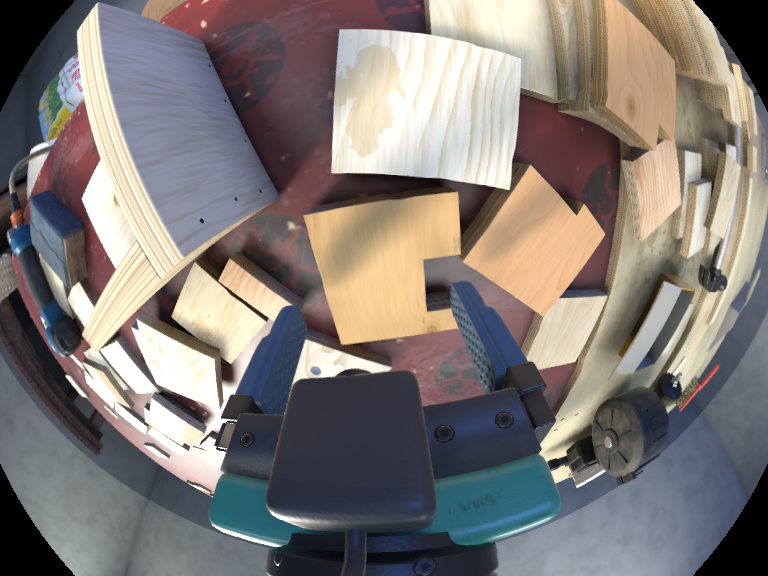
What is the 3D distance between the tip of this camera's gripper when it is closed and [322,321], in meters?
0.065

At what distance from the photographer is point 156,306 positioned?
0.166 metres

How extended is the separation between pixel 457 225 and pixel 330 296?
0.080m

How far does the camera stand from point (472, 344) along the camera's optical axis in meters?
0.094

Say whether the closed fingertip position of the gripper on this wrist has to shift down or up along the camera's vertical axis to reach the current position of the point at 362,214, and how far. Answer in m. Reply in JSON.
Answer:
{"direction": "up", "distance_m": 0.046}

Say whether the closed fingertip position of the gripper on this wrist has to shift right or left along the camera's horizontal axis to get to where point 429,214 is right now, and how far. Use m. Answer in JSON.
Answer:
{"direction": "right", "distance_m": 0.027}

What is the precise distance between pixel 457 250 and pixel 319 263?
0.245ft

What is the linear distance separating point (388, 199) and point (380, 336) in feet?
0.278

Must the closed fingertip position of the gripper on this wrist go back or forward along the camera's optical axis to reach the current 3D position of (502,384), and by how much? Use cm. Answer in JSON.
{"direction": "back", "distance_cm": 5.6}

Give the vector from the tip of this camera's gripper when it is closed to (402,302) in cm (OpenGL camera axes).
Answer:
(1.5, 0.2, -2.0)

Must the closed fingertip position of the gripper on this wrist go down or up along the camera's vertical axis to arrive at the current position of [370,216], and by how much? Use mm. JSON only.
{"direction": "up", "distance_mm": 45}

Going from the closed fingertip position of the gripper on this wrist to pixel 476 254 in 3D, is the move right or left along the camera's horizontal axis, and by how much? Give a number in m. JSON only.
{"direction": "right", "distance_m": 0.055}

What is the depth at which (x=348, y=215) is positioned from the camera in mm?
121

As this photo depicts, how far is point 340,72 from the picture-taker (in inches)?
3.25

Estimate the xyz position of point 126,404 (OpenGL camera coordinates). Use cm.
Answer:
(-42.3, -19.1, -23.0)

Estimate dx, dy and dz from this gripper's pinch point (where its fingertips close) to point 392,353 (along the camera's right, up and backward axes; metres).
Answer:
(0.011, -0.041, -0.067)

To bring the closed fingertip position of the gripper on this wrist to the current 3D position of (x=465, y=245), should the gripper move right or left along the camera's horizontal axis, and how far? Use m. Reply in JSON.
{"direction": "right", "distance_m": 0.051}

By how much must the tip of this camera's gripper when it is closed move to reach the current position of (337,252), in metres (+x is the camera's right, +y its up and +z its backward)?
(-0.020, 0.029, -0.003)

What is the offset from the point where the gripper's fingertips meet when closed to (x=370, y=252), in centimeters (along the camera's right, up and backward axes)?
(-0.3, 2.9, -0.4)

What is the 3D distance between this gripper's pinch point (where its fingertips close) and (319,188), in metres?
0.073
